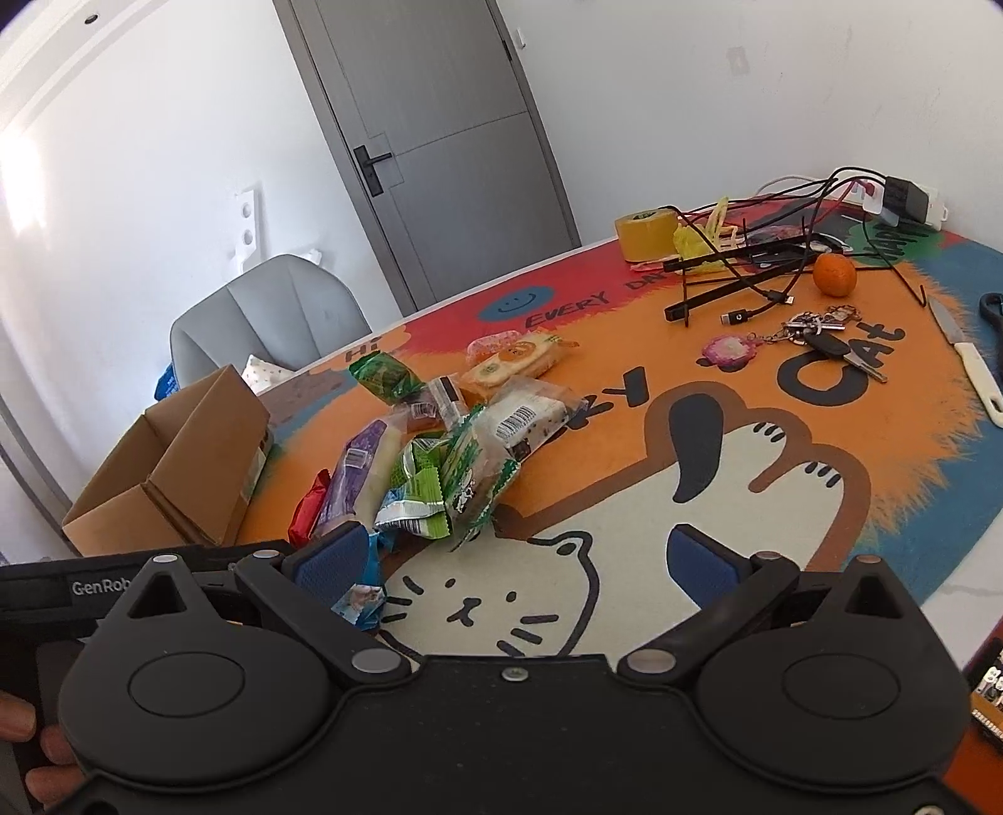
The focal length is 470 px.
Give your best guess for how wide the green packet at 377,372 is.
about 3.3 cm
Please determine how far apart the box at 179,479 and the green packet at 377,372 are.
about 18.1 cm
